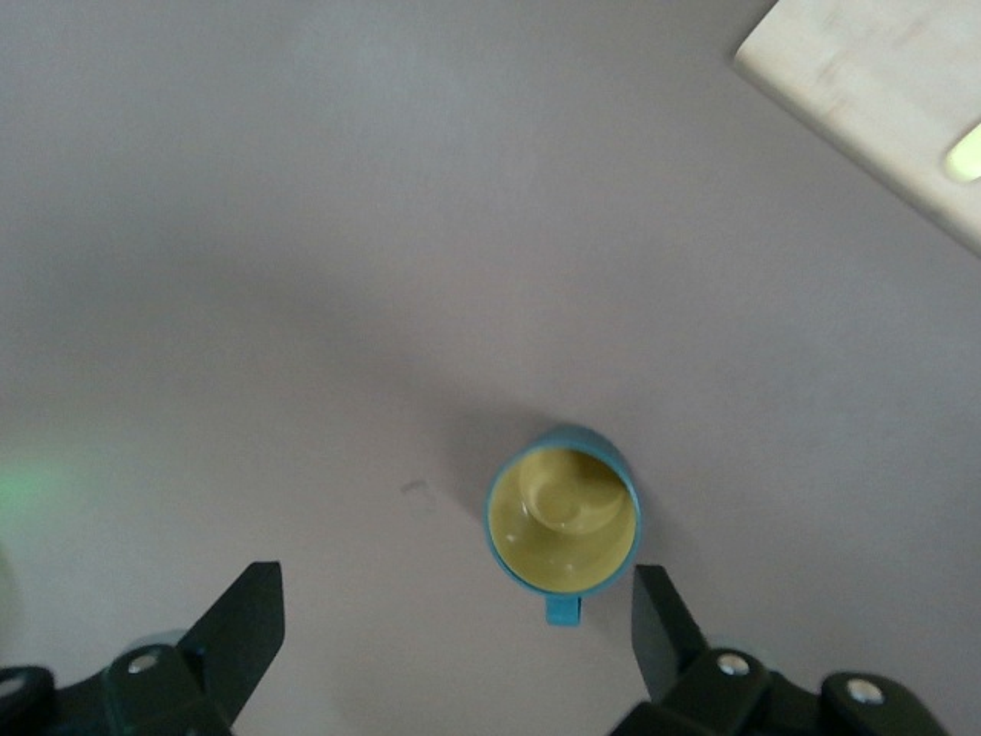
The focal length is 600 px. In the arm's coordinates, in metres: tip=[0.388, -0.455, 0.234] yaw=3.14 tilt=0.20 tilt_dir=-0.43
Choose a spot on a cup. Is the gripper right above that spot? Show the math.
Cup: pixel (563, 505)
Going straight down, the gripper lands at: (546, 464)
Error right in the image ≈ 0.011 m
Error up in the image ≈ -0.027 m
Image right, in the arm's axes = (cos(yaw), sin(yaw)) = (cos(3.14), sin(3.14)) = (-1.000, 0.002)
Image up, in the arm's axes = (-sin(yaw), cos(yaw)) = (-0.002, -1.000)
Move = error right × image right + error up × image up = 0.011 × (-1.000, 0.002) + (-0.027) × (-0.002, -1.000) = (-0.011, 0.027) m
Target = tip + move = (0.388, -0.455) + (-0.011, 0.027) = (0.377, -0.428) m
Distance to move = √((-0.011)² + 0.027²) = 0.029 m
Lined up (within 0.02 m)? 0.029 ≥ 0.02, so no
